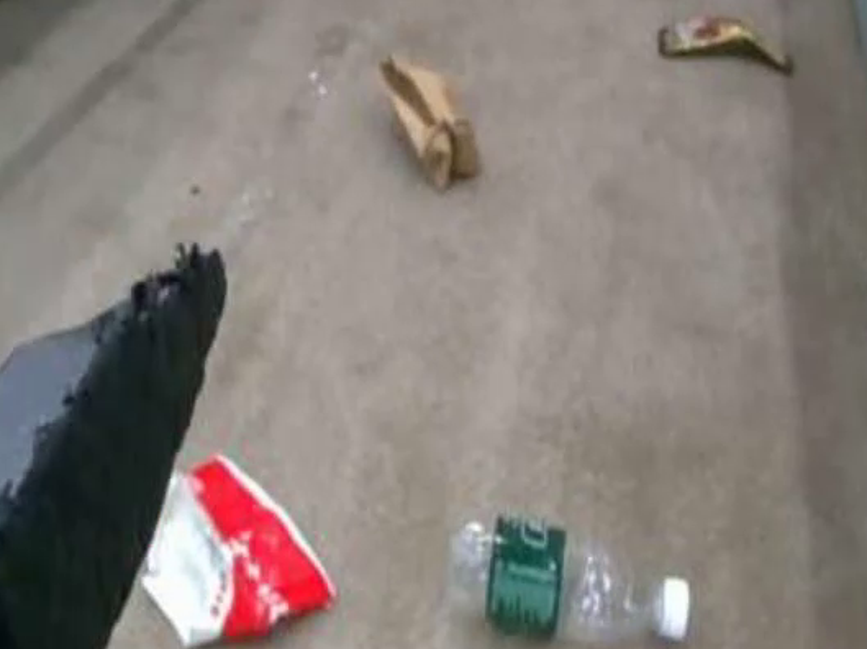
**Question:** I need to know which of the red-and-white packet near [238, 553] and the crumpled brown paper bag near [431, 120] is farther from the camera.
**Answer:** The crumpled brown paper bag.

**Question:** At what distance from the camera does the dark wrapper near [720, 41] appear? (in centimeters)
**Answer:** 118.5 cm.

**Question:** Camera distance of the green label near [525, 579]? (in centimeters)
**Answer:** 57.7 cm.

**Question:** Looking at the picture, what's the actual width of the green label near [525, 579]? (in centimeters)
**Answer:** 5.1 cm.

